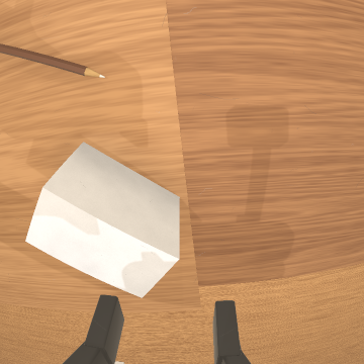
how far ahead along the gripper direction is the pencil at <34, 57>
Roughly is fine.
11cm

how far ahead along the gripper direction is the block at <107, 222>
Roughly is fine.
5cm

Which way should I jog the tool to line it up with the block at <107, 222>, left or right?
left

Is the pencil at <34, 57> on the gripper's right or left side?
left

